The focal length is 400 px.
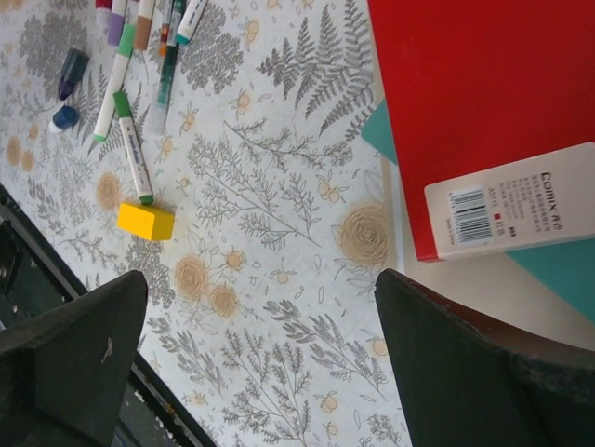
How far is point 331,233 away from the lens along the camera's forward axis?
0.299 metres

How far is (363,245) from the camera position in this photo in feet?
0.946

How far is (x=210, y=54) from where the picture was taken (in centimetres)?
35.2

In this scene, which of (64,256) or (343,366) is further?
(64,256)

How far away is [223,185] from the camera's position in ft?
1.135

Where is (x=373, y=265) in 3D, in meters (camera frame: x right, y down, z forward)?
(0.052, 0.030, 0.285)

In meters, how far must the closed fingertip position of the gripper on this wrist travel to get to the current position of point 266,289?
0.181

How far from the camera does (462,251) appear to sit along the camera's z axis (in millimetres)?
228

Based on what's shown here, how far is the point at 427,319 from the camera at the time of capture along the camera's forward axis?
0.106m

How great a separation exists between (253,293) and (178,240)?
0.310 ft

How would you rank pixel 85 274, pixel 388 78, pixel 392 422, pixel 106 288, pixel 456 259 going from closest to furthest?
1. pixel 106 288
2. pixel 456 259
3. pixel 388 78
4. pixel 392 422
5. pixel 85 274

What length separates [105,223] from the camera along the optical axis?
423mm

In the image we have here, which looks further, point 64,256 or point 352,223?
point 64,256

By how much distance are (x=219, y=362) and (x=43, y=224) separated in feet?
1.020

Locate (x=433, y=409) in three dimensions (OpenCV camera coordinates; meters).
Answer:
(0.034, 0.046, 0.103)

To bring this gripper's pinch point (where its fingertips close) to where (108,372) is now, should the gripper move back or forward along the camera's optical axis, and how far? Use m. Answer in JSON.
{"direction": "back", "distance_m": 0.041}

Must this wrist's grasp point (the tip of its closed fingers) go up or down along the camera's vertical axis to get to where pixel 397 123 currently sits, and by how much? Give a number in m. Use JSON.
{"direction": "up", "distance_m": 0.081}

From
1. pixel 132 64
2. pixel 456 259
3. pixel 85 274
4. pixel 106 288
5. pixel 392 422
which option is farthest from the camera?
pixel 85 274

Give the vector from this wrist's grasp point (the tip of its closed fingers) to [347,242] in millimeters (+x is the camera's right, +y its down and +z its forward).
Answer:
(49, -6, 145)

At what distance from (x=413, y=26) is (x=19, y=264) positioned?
1.766 feet

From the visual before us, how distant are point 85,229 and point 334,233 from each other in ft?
0.998

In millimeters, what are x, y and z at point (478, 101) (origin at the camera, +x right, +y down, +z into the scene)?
(98, -67, 228)

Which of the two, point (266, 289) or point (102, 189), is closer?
point (266, 289)

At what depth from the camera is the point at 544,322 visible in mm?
236

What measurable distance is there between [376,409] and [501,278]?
0.401ft

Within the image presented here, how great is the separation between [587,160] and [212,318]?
0.285 meters

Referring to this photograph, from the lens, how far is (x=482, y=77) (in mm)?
228
